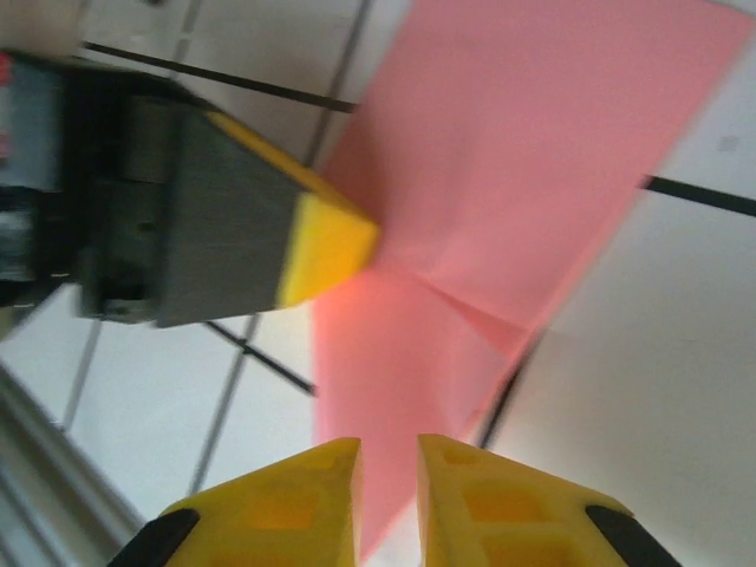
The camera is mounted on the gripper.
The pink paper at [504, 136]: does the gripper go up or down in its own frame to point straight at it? up
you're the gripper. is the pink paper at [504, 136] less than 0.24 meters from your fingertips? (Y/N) Y
